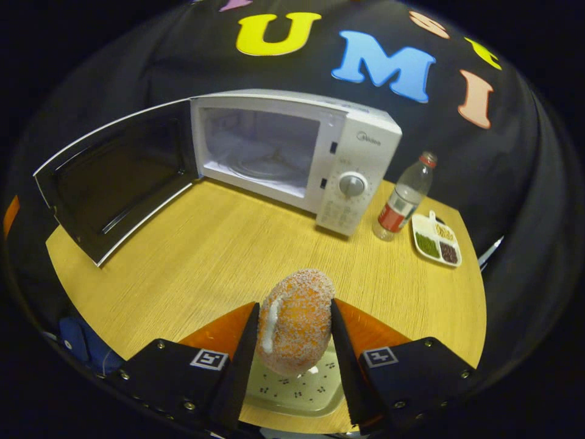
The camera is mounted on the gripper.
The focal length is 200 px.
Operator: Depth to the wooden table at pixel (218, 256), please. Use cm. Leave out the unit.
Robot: 30.8
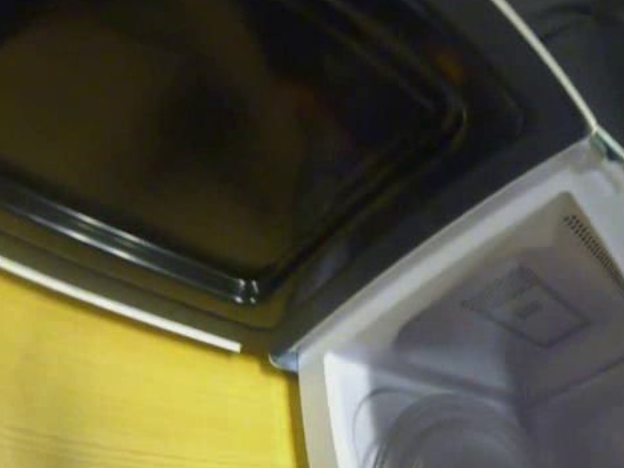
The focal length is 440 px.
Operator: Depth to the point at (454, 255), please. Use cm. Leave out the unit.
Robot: 19.4
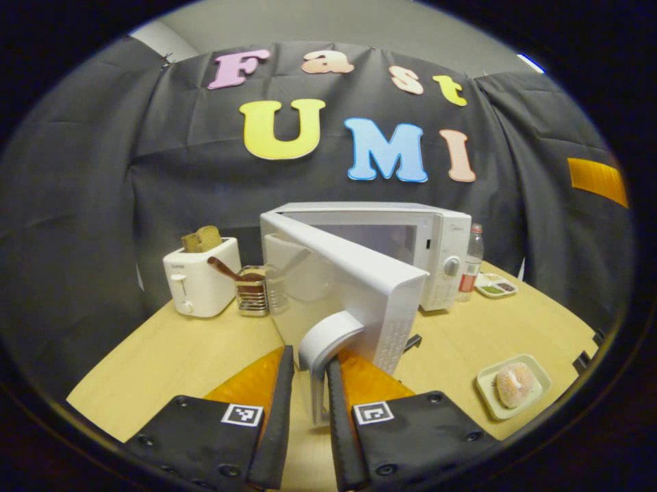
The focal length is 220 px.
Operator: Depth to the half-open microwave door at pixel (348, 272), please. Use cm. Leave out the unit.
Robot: 13.4
